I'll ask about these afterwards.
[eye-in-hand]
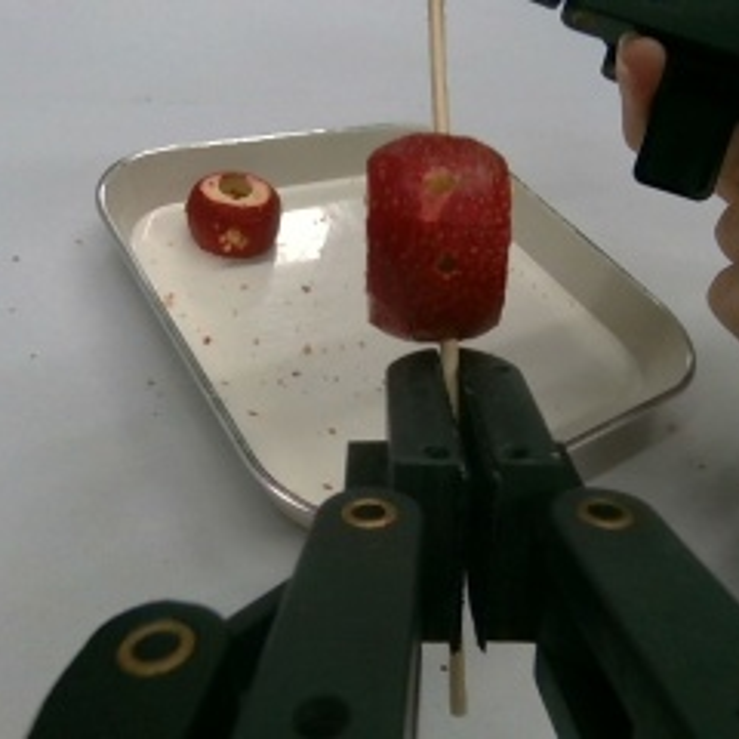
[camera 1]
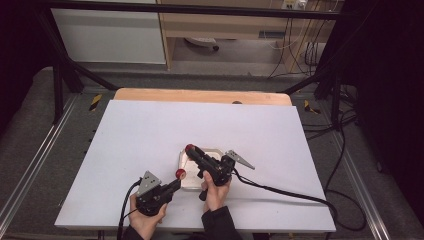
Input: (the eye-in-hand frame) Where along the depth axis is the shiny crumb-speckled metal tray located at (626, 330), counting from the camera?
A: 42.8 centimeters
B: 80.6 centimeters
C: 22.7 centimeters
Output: C: 22.7 centimeters
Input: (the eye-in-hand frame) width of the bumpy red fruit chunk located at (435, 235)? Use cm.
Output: 1.8 centimeters
